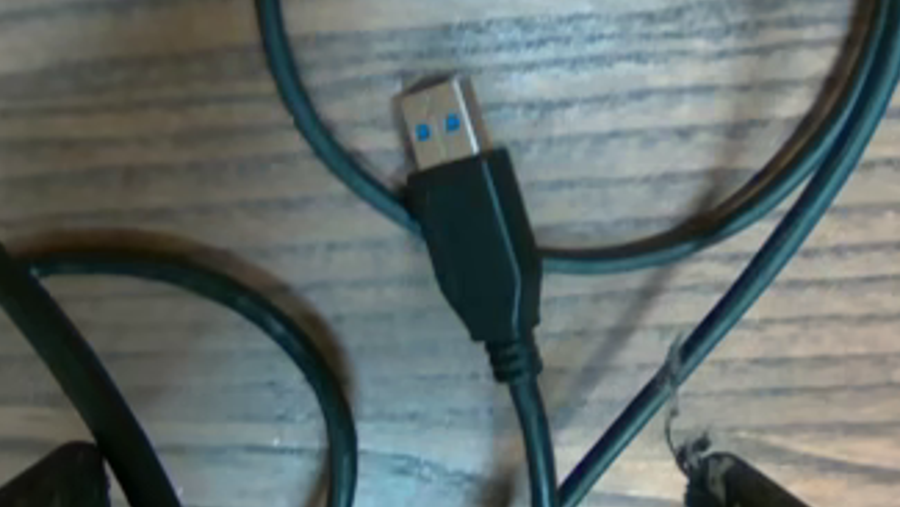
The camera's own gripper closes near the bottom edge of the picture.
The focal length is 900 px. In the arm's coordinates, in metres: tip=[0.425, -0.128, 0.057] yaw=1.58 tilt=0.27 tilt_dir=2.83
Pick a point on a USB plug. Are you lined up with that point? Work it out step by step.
USB plug: pixel (463, 189)
Spot straight below the gripper: (369, 302)
Gap right in the picture ~ 0.014 m
Gap up in the picture ~ 0.022 m
Picture right, in the arm's axes = (cos(yaw), sin(yaw)) = (cos(1.58), sin(1.58)) = (-0.009, 1.000)
Picture up, in the arm's axes = (-sin(yaw), cos(yaw)) = (-1.000, -0.009)
Move = gap right * picture right + gap up * picture up = 0.014 * (-0.009, 1.000) + 0.022 * (-1.000, -0.009) = (-0.022, 0.014) m
Goal = tip + move = (0.425, -0.128) + (-0.022, 0.014) = (0.403, -0.114) m
Length of the move = sqrt((-0.022)**2 + 0.014**2) = 0.026 m
Lined up (within 0.02 m)? 0.026 >= 0.02, so no
